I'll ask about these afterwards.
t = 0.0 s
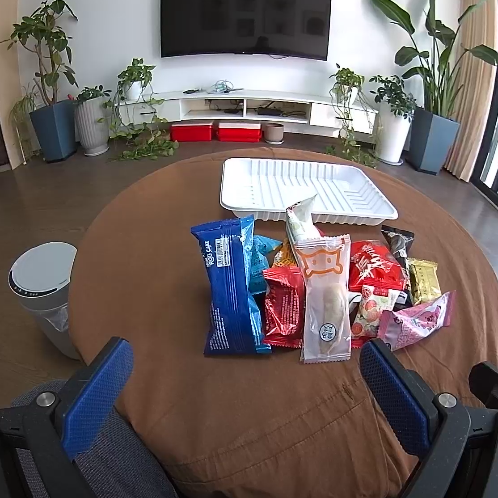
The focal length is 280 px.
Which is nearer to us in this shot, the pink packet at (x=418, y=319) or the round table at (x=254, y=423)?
The round table
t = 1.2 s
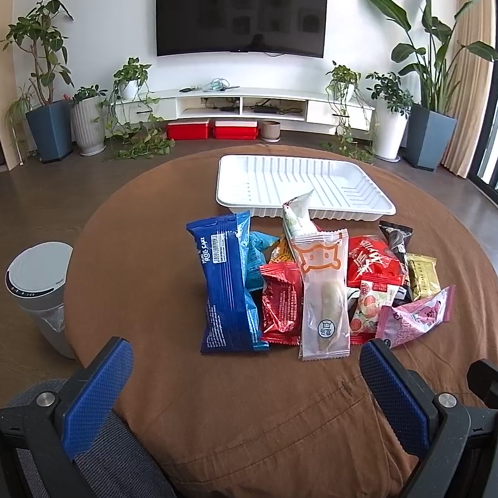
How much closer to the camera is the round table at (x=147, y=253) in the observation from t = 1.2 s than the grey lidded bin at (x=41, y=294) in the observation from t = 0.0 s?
173 mm
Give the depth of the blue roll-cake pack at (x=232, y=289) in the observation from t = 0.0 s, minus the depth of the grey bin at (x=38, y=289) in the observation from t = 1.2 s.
-280 mm
